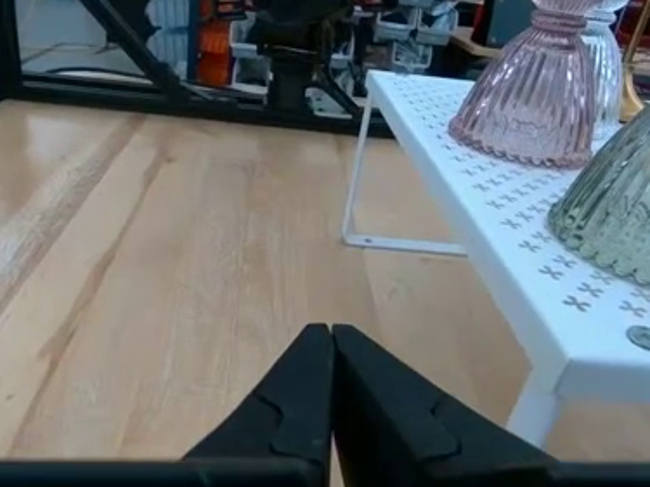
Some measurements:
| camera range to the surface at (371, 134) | 726 millimetres |
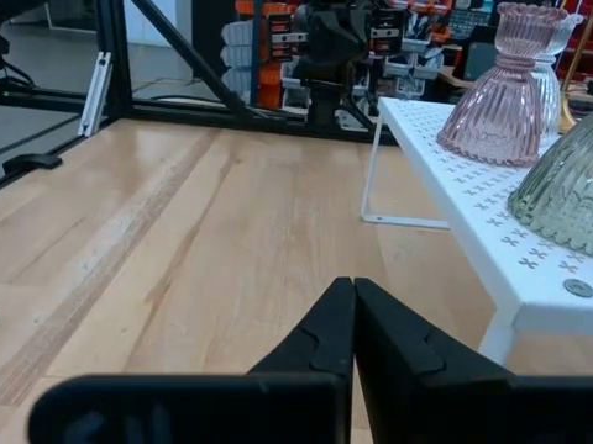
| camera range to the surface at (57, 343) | 267 millimetres |
